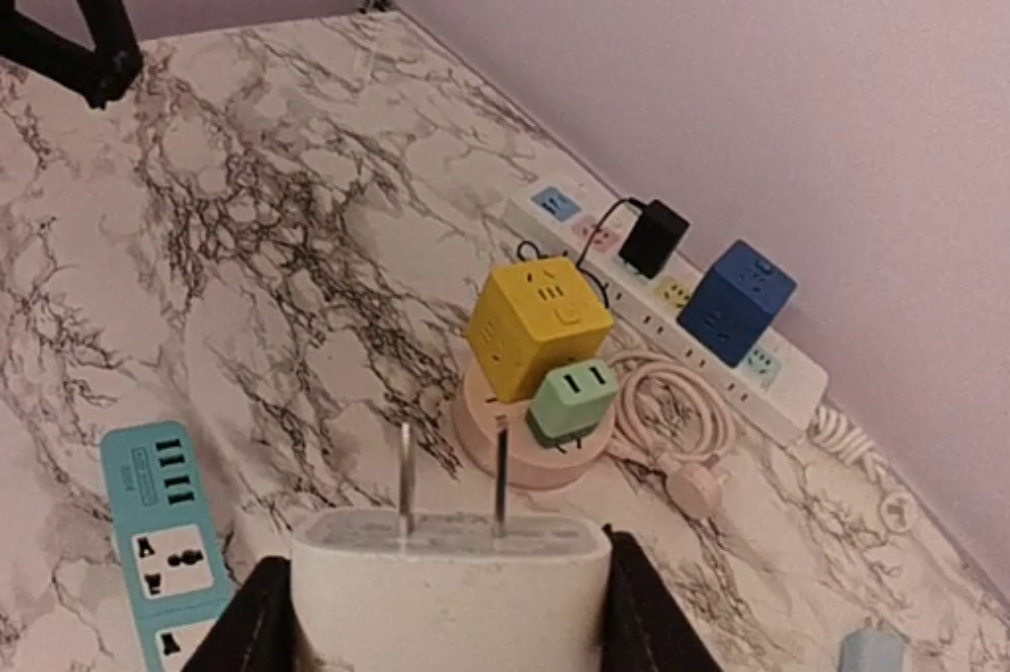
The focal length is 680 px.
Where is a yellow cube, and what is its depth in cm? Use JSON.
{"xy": [540, 319], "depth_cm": 37.3}
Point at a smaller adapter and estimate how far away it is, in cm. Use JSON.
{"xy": [659, 230], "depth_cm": 49.4}
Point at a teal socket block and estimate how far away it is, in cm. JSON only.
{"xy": [572, 404], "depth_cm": 35.2}
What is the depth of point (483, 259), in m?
0.534
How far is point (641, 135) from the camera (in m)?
0.636
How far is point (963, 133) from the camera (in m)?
0.386
